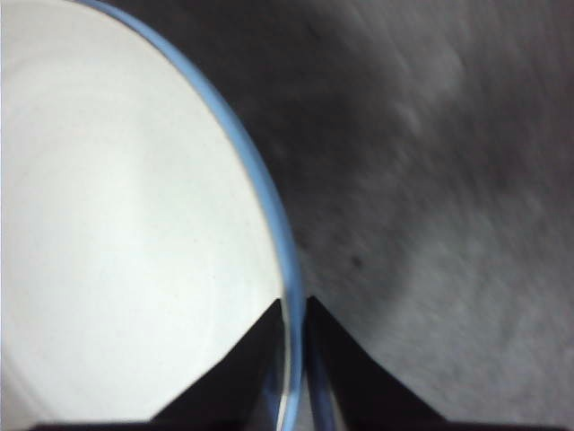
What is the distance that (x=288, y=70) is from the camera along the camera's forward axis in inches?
6.44

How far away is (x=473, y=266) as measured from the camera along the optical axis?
151mm

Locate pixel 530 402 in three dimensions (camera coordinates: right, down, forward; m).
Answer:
(0.089, 0.071, 0.152)

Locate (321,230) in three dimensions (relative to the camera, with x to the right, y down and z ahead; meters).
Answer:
(0.012, 0.007, 0.171)

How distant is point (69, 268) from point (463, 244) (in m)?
0.163

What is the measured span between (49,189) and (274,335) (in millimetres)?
130

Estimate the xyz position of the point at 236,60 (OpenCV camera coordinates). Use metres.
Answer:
(-0.024, -0.065, 0.172)

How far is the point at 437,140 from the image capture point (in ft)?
0.484

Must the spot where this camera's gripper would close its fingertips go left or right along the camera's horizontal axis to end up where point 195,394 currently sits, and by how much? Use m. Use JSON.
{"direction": "left", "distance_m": 0.019}

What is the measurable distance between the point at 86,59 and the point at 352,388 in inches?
5.40

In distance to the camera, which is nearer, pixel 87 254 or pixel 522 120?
pixel 522 120

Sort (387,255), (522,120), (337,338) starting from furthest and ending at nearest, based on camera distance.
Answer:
(387,255)
(522,120)
(337,338)

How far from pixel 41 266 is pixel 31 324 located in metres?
0.032

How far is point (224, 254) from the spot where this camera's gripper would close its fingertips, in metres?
0.036

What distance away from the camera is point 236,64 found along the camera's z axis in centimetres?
17.2

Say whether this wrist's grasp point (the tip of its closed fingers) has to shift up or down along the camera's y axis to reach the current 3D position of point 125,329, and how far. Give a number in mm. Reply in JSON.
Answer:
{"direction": "down", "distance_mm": 18}

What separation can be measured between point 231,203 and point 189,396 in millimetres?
74

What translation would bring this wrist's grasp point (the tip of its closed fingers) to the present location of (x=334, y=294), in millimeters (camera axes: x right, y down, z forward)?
(17, 5, 51)

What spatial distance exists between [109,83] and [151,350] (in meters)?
0.105

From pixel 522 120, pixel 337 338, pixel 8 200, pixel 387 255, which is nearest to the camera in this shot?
pixel 337 338

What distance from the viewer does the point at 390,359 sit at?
0.559ft

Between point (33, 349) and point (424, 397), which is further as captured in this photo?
point (33, 349)

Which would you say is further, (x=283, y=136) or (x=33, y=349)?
(x=33, y=349)

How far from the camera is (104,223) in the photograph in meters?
0.164

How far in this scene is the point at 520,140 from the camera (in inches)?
5.41

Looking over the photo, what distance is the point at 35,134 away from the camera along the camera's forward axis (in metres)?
0.167

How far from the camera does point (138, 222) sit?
6.21 inches
